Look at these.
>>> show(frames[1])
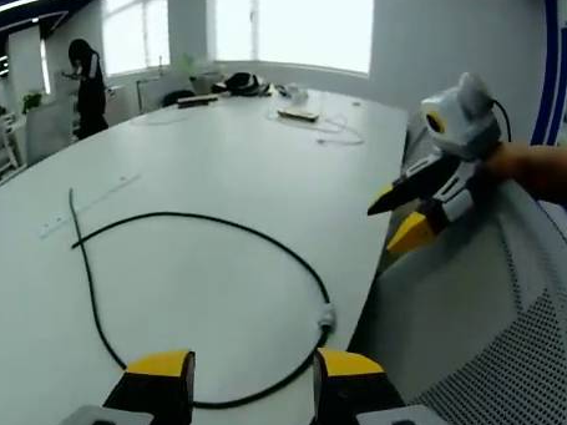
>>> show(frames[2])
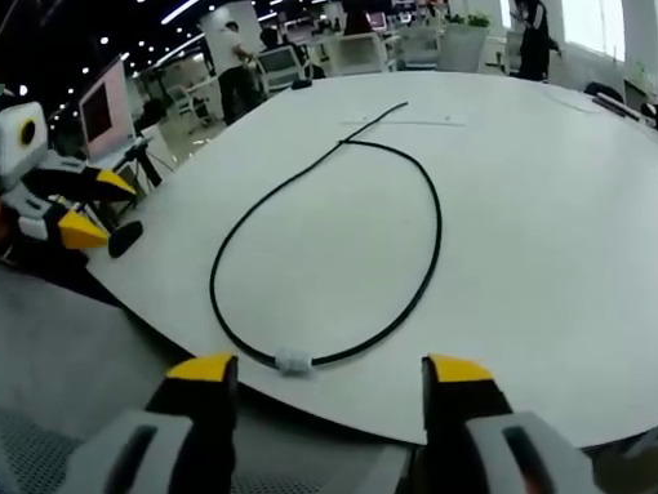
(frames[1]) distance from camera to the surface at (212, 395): 0.21 m
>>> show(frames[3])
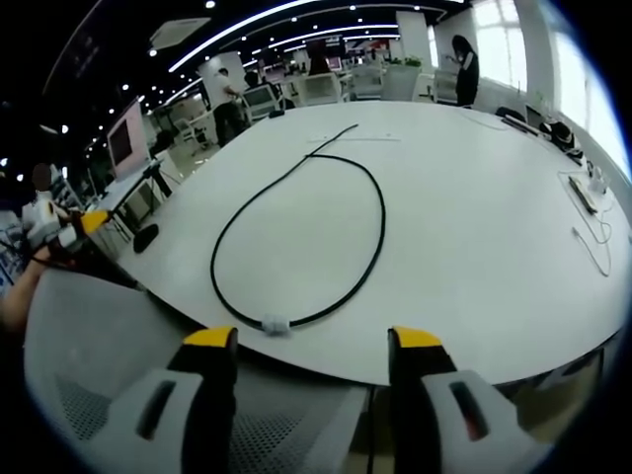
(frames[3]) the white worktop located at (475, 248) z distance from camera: 0.24 m
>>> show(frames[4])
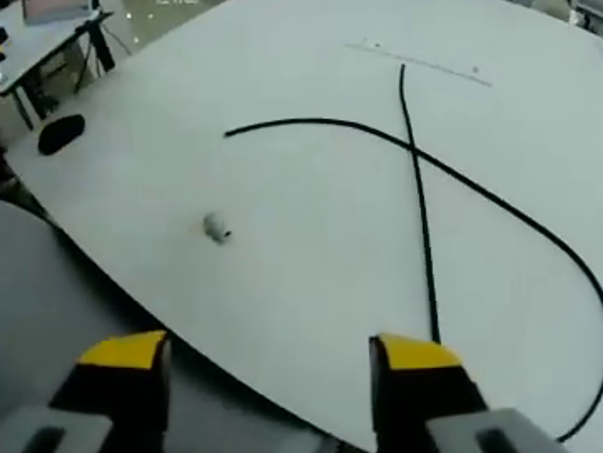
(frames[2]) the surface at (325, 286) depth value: 0.29 m
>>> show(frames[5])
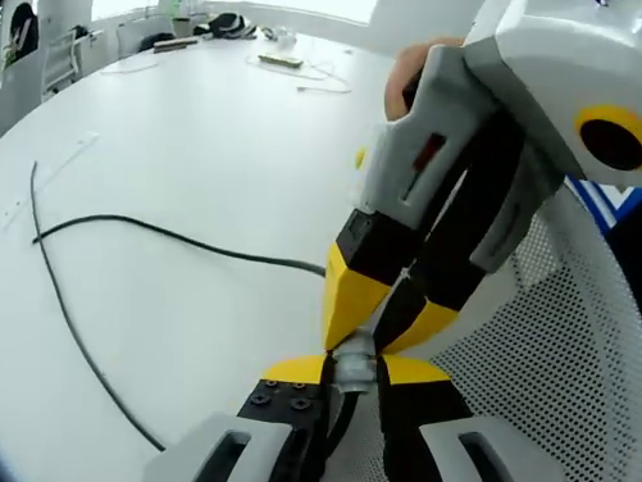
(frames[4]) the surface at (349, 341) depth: 0.30 m
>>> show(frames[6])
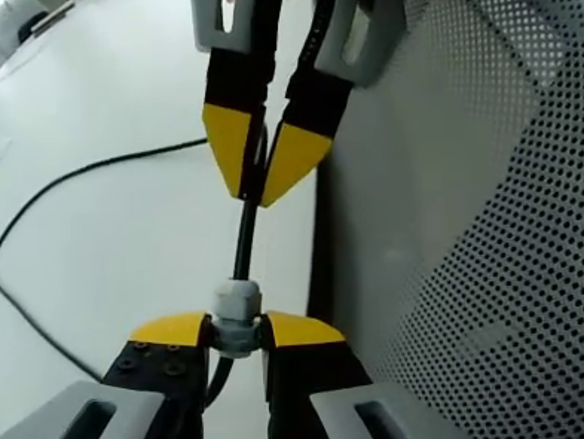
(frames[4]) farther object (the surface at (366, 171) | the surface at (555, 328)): the surface at (366, 171)
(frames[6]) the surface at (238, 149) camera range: 0.12 m
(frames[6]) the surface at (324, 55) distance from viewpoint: 0.10 m
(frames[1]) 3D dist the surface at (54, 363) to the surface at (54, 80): 6.31 m
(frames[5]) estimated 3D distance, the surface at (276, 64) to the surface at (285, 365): 0.99 m
